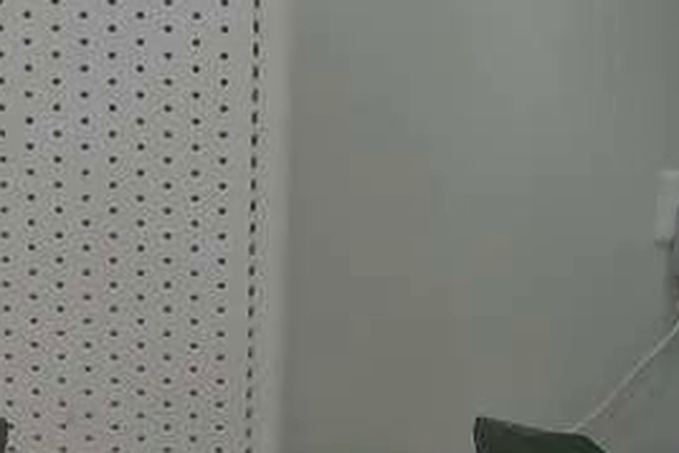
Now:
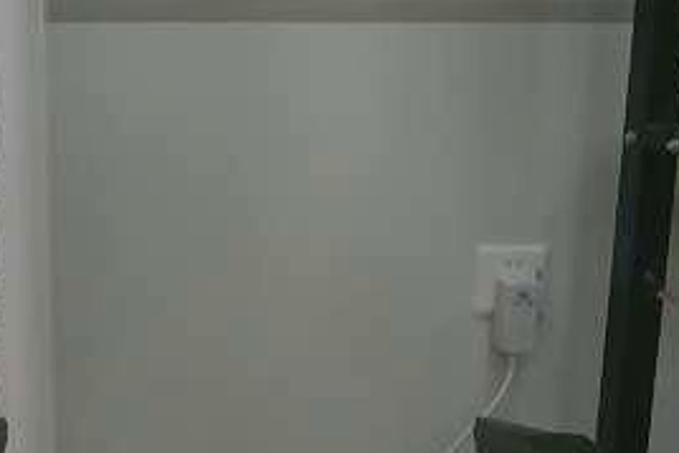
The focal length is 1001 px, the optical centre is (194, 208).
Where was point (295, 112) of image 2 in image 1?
[479, 33]
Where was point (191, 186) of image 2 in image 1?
[373, 105]
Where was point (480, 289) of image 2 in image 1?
[661, 216]
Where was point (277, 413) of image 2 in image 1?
[451, 336]
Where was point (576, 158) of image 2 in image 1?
out of view
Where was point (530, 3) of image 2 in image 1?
out of view
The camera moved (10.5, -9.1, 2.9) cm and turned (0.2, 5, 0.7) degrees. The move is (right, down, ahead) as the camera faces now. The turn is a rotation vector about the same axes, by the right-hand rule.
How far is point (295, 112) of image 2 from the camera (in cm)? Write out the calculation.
In image 1: (479, 33)
Lens distortion: small
Without the rotation = (479, 33) rotated by (-0.2, -5, -0.7) degrees = (384, 37)
Parallax in x = 384 - 295 = 89 px
Pixels from centre = 384 - 194 = 190 px
Depth = (focal length * move right - pixels from centre * move ahead) / parallax = (1001 * 10.5 - 190 * 2.9) / 89 = (10510.5 - 551) / 89 = 9959.5 / 89 = 111.9 cm
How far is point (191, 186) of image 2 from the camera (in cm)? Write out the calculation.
In image 1: (373, 105)
Lens distortion: small
Without the rotation = (373, 105) rotated by (-0.2, -5, -0.7) degrees = (283, 108)
Parallax in x = 283 - 191 = 92 px
Pixels from centre = 283 - 194 = 89 px
Depth = (focal length * move right - pixels from centre * move ahead) / parallax = (1001 * 10.5 - 89 * 2.9) / 92 = (10510.5 - 258.1) / 92 = 10252.4 / 92 = 111.4 cm
